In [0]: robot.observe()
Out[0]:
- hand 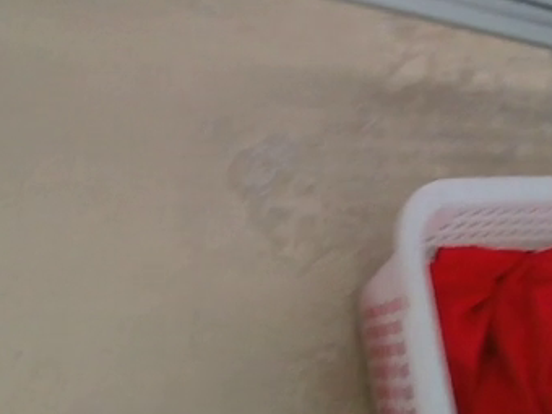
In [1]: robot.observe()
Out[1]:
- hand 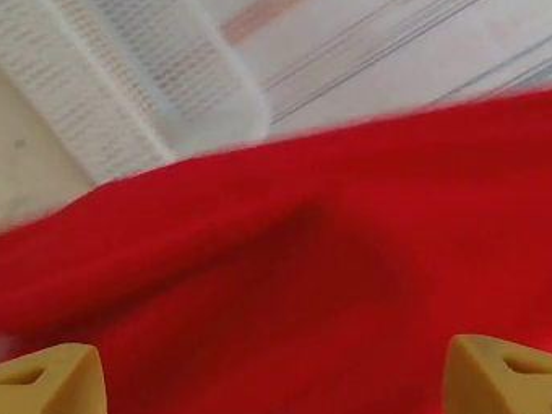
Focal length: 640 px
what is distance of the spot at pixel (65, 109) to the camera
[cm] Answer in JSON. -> {"answer_cm": 54.2}
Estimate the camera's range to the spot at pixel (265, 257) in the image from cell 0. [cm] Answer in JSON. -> {"answer_cm": 37.6}
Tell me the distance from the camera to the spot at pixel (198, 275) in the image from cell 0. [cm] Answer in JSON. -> {"answer_cm": 35.6}
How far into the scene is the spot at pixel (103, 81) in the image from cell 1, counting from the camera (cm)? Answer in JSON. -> {"answer_cm": 49.3}
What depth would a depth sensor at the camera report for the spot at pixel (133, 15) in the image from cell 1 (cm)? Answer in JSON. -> {"answer_cm": 71.0}
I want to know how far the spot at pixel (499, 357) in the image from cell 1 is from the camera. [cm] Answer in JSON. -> {"answer_cm": 8.5}
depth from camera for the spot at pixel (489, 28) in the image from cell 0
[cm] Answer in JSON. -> {"answer_cm": 53.1}
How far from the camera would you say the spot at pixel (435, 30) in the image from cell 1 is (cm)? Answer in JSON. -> {"answer_cm": 68.0}
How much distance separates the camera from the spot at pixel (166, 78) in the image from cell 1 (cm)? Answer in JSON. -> {"answer_cm": 73.8}
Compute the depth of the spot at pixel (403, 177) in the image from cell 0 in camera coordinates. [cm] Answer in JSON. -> {"answer_cm": 43.8}
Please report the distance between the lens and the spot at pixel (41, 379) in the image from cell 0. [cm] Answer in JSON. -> {"answer_cm": 30.7}
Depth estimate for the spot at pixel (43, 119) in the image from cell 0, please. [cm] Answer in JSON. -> {"answer_cm": 34.0}
